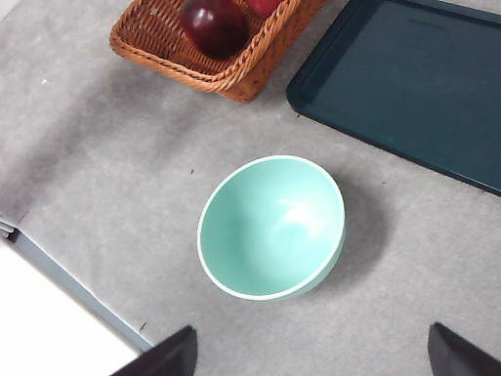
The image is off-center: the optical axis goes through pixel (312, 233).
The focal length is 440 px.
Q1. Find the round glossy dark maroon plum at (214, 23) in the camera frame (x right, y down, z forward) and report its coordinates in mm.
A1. (-100, -215, 454)

